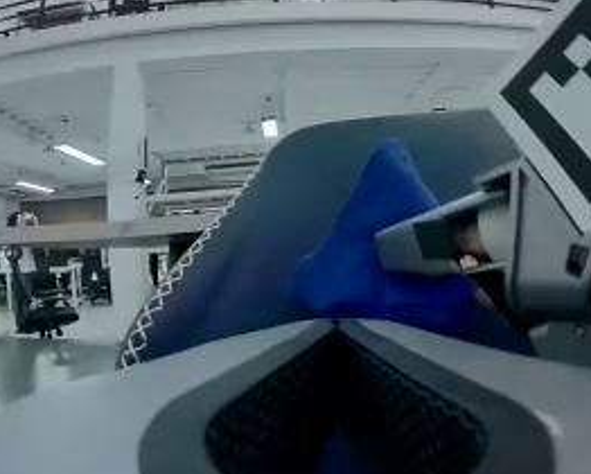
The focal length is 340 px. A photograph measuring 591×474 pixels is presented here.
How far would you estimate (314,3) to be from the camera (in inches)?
101.82

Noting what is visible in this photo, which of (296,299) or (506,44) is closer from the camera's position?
(296,299)

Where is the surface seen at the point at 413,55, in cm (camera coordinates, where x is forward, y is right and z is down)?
(286.2, 114.6, -175.9)

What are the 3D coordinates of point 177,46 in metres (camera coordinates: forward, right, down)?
(2.616, -1.082, -1.610)

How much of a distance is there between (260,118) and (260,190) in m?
4.669

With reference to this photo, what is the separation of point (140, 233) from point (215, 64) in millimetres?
3006

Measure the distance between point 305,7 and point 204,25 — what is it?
0.927 meters

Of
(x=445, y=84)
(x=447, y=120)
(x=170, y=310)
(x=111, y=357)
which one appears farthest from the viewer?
(x=445, y=84)

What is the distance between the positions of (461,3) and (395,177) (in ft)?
13.578

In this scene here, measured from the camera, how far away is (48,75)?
2.599m

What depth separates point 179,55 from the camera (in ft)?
8.593

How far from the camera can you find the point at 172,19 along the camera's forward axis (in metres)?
2.544

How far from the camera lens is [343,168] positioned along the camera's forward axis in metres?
0.266

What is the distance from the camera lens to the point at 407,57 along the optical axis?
9.540 ft

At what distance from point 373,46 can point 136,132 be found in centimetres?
220.6

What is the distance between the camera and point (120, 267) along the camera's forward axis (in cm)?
257.2

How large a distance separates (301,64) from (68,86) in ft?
7.841

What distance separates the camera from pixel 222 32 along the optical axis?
2.625m

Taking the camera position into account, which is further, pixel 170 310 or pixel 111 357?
pixel 111 357

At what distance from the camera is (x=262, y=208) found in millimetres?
250

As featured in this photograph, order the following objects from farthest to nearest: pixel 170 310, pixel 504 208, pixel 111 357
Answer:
pixel 111 357 → pixel 170 310 → pixel 504 208

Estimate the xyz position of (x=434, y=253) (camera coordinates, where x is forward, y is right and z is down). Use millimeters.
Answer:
(153, 64, 10)

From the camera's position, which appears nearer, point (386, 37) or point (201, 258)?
point (201, 258)
